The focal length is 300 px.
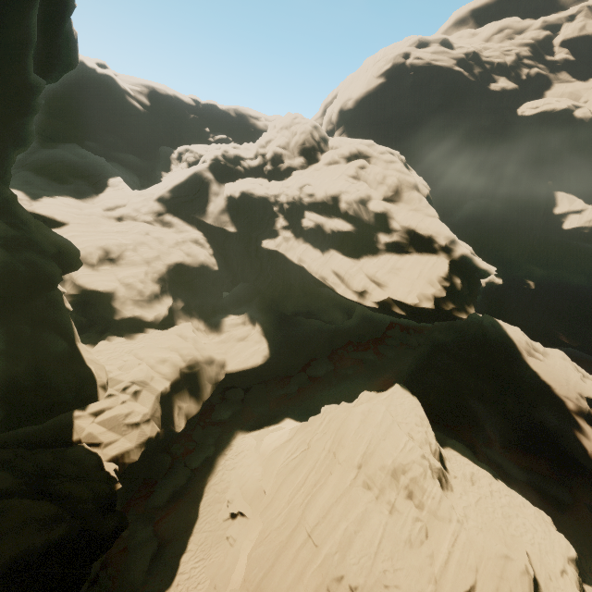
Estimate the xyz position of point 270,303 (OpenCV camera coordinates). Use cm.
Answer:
(-293, 90, 3406)

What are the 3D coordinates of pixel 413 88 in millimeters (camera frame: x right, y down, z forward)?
(25699, -45251, 64500)

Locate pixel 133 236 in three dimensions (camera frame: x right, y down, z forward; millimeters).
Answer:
(-16008, -5883, 29188)

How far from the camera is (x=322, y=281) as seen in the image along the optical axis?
27359 mm

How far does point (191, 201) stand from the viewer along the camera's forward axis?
36.5 meters

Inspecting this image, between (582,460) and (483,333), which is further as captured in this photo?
(483,333)

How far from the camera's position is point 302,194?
32.3m

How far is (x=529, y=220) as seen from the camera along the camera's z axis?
54969 mm

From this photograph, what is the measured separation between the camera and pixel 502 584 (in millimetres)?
12734

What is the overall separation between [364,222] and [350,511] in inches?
926

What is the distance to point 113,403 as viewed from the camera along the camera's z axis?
18297 millimetres

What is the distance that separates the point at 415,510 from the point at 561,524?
16923 mm

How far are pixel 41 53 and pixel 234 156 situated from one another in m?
24.5

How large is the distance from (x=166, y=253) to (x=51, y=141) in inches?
1068

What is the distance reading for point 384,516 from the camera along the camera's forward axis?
14555 millimetres

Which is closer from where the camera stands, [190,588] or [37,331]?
[37,331]

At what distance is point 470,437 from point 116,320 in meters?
34.0

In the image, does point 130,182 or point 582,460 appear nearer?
point 582,460

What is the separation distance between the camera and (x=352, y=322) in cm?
4009

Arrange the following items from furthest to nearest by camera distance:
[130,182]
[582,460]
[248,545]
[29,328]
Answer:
[130,182]
[582,460]
[248,545]
[29,328]

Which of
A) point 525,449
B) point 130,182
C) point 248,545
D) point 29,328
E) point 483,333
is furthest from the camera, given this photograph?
point 130,182

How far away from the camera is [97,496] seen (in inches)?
436

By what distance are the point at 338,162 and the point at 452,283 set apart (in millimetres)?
19906
